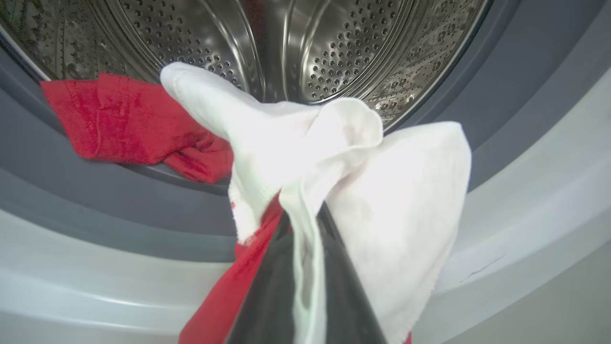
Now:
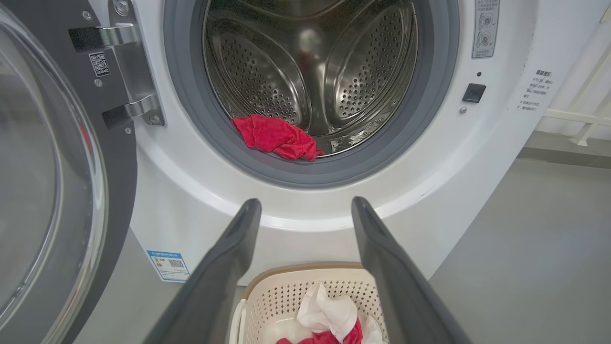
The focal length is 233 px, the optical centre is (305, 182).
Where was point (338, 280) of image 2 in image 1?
out of view
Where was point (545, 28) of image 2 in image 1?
out of view
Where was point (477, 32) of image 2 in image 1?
out of view
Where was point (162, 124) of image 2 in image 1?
out of view
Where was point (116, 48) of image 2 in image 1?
out of view
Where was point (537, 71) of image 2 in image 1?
out of view
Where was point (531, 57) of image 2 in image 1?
out of view
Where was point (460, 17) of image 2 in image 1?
out of view
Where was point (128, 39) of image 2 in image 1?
out of view
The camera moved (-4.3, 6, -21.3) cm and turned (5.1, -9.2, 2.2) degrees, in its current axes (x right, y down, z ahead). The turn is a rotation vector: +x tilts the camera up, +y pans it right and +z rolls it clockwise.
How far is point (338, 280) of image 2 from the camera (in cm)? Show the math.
Same point in image 1: out of view, so can't triangulate
Depth by eye ≈ 45.9 cm
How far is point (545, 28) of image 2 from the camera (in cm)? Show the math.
Same point in image 1: out of view, so can't triangulate
Depth by eye ≈ 22.3 cm
